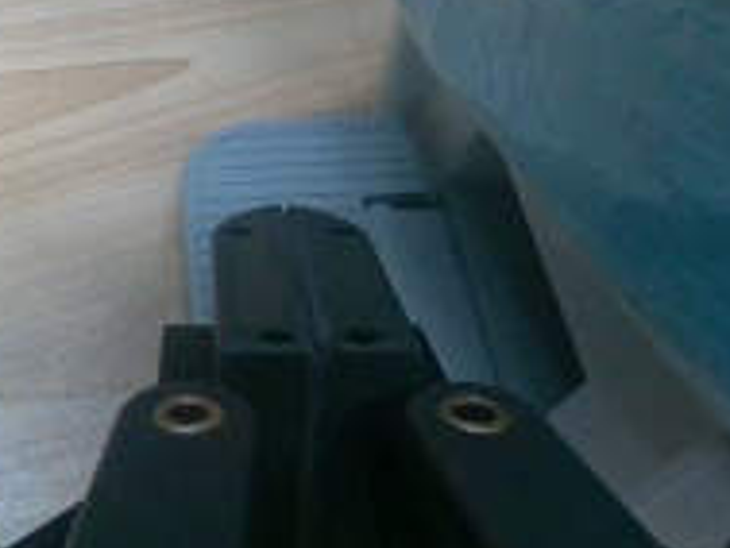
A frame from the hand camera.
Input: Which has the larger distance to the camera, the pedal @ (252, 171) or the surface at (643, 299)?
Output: The pedal @ (252, 171)
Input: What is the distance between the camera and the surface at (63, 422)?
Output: About 109mm
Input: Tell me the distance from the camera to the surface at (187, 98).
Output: About 148mm
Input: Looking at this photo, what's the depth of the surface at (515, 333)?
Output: About 112mm
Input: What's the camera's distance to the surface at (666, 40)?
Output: About 68mm
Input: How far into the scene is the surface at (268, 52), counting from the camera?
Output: About 161mm
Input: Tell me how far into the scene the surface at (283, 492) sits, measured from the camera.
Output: About 79mm
